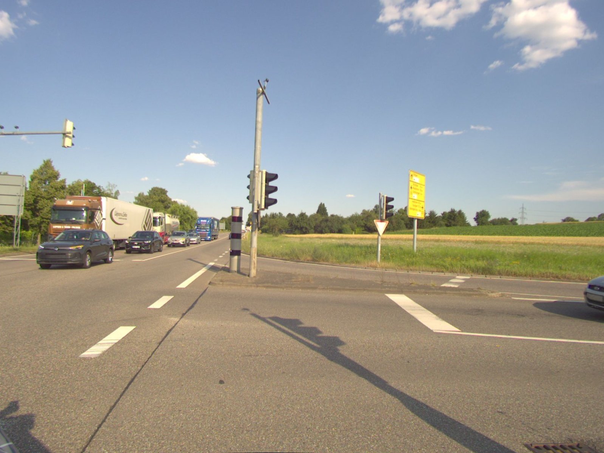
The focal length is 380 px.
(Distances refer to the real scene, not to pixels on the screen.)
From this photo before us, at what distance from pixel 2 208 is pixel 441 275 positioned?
28.8 meters

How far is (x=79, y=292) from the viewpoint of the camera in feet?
31.0

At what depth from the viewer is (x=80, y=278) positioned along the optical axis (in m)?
12.5

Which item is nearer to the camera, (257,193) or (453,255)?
(257,193)

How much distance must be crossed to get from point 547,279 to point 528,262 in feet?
10.2

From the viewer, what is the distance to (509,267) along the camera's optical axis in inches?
655

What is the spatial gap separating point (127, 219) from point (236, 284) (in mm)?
23754

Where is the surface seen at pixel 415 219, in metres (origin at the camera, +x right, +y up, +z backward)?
(6.16, 0.40, -21.20)

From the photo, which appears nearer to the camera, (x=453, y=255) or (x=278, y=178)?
(x=278, y=178)

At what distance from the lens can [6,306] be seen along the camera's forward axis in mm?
7303

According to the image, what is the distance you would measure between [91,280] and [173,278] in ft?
8.71

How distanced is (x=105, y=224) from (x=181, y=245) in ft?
39.5

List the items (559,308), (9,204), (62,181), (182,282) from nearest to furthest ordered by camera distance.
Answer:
(559,308) < (182,282) < (9,204) < (62,181)

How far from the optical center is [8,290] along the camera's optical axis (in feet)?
31.3

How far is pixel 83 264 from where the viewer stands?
14872 mm

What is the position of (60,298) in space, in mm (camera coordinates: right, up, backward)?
(-5719, -1655, -8518)

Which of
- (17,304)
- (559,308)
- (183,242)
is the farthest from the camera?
(183,242)

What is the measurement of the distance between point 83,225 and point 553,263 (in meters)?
26.0

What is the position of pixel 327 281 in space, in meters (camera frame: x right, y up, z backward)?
(0.79, -1.73, -12.27)

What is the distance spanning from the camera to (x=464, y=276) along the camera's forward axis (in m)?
16.1

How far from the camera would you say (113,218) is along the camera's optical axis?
91.0ft

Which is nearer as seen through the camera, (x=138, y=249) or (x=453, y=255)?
(x=453, y=255)

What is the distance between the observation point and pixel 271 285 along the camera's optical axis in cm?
1095
